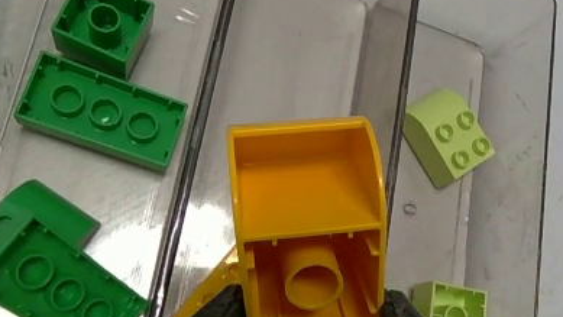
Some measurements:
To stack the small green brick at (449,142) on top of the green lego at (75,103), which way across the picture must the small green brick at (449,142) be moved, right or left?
Left
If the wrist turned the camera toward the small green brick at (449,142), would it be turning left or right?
Right
